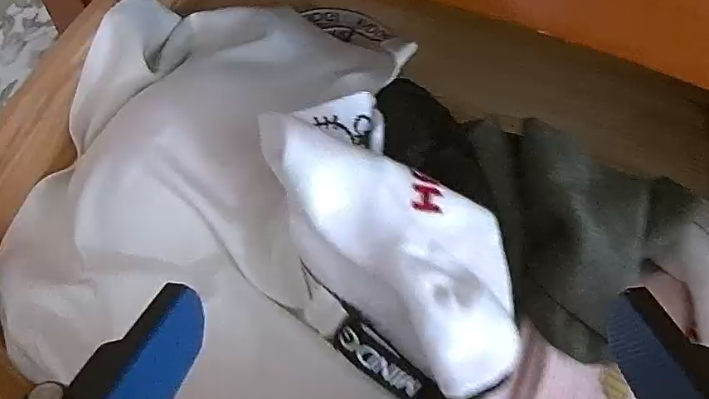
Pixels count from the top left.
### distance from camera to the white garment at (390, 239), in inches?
6.0 in

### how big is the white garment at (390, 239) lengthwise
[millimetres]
113 mm

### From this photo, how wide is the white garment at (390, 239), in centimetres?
5.0 cm

